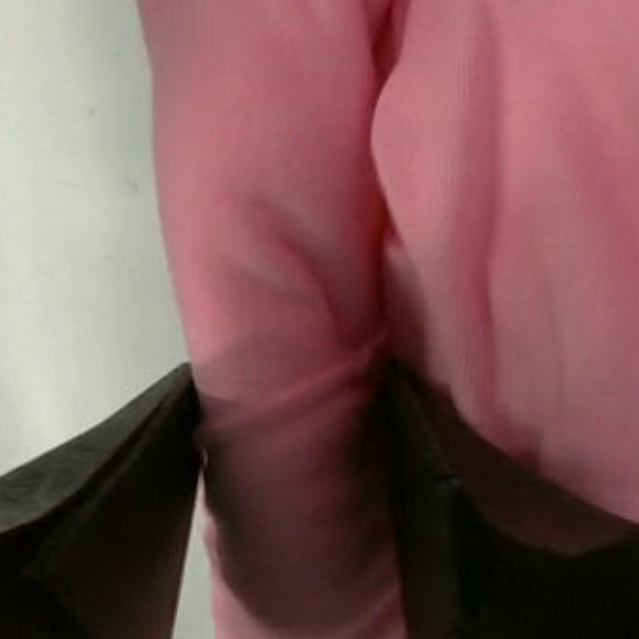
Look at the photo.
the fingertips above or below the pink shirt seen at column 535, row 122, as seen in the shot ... below
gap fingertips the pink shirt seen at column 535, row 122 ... 7 cm
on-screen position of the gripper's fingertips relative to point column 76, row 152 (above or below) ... below
